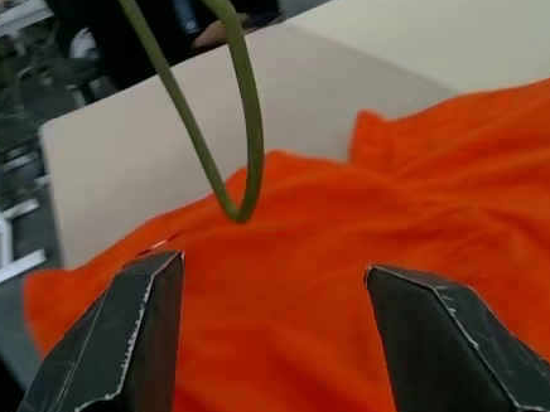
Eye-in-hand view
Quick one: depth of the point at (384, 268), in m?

0.096

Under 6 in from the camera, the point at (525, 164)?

no

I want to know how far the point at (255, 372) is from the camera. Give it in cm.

24.9

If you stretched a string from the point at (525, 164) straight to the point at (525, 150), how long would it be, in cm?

2.3

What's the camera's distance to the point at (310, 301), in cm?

28.6

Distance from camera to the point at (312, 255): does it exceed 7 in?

yes

